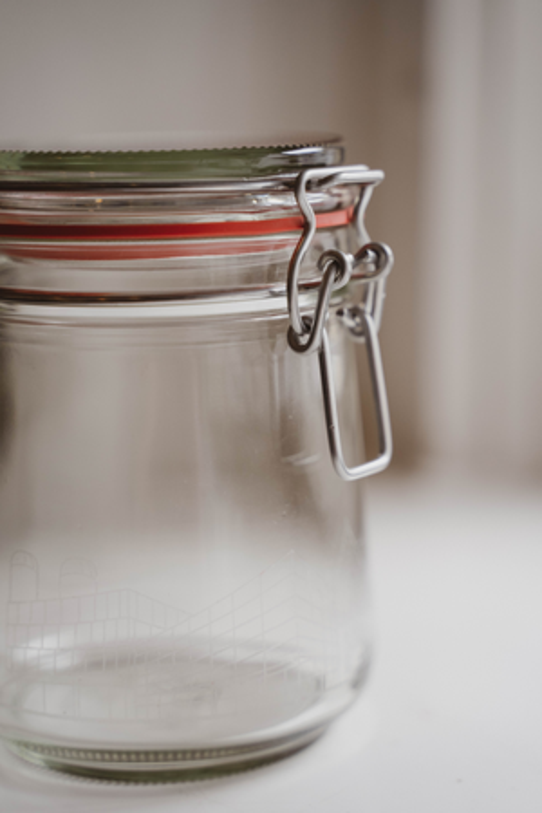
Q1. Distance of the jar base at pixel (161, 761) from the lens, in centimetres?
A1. 31.7

